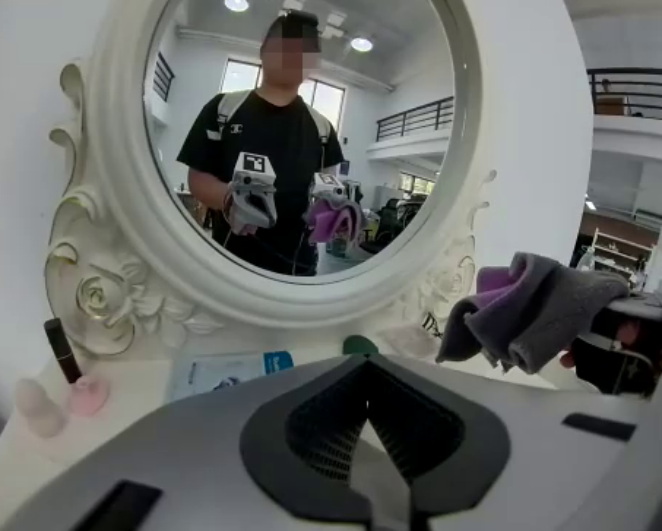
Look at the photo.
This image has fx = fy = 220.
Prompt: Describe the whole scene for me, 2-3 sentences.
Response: A gripper faces an ornate white-framed mirror above a white tabletop with a few small items on it, including a flat pale blue packet and a pink item. A purple and grey cloth is held up on the right. The mirror shows a person in a black t-shirt holding a gripper device in a bright room with a railed upper level.

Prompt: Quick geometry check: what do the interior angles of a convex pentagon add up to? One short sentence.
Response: They add up to 540 degrees.

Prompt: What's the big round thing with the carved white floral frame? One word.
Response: Mirror

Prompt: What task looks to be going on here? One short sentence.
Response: Someone seems to be about to wipe the mirror or tabletop with a cloth, using hand-held grippers.

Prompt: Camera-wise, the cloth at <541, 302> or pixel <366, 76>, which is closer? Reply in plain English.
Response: Between pixel <366, 76> and the cloth at <541, 302>, the nearer to the camera turns out to be the cloth at <541, 302>.

